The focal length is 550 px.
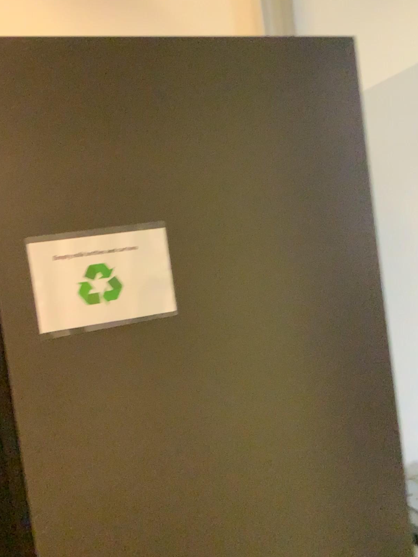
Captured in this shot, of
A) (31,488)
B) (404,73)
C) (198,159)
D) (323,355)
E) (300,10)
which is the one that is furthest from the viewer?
(404,73)

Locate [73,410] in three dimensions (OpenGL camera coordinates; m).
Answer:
(-0.20, -0.20, -0.83)

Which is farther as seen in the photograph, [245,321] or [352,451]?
[352,451]

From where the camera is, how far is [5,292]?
80 centimetres

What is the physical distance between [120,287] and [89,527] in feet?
1.21

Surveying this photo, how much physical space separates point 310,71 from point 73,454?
2.46ft

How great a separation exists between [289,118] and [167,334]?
1.40 ft

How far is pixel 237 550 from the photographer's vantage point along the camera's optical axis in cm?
93

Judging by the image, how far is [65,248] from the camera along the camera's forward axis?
83 centimetres

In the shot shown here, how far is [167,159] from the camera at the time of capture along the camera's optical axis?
34.8 inches

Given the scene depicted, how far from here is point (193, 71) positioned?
90cm

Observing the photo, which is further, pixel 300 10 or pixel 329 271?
pixel 300 10

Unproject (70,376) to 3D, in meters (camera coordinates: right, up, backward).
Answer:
(-0.21, -0.15, -0.83)

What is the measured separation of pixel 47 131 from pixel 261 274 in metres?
0.41

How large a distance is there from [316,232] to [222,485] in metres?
0.46

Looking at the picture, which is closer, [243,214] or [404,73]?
[243,214]

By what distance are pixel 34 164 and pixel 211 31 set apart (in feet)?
3.03

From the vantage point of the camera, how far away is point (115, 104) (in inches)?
33.7

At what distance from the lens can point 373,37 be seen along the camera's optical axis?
5.66 ft

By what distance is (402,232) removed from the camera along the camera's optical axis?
176 cm

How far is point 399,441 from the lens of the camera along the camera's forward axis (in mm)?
1718

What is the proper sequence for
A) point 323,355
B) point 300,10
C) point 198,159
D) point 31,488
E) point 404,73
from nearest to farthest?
point 31,488 < point 198,159 < point 323,355 < point 300,10 < point 404,73

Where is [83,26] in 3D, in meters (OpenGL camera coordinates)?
(-0.32, 0.65, -1.42)
